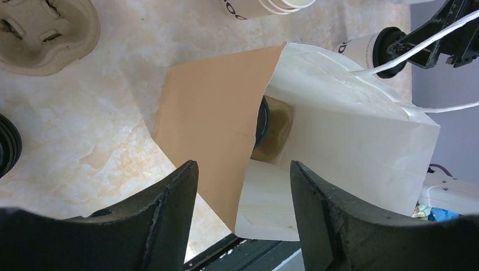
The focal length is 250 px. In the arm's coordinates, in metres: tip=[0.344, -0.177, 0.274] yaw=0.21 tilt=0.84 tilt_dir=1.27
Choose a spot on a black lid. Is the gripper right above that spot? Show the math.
Black lid: pixel (391, 33)
Going straight down, the gripper lands at: (225, 157)
Offset right in the picture ≈ 0.365 m
Offset up in the picture ≈ 0.151 m
Picture right, in the arm's axes = (cos(yaw), sin(yaw)) = (cos(0.21), sin(0.21)) = (0.978, 0.208)
Picture up, in the arm's axes = (-sin(yaw), cos(yaw)) = (-0.208, 0.978)
Move = offset right * picture right + offset up * picture up = 0.365 * (0.978, 0.208) + 0.151 * (-0.208, 0.978) = (0.326, 0.224) m
Target = tip + move = (0.344, -0.177) + (0.326, 0.224) = (0.670, 0.047) m
Length of the move = sqrt(0.326^2 + 0.224^2) = 0.396 m
Lined up (within 0.02 m)? 0.396 >= 0.02, so no
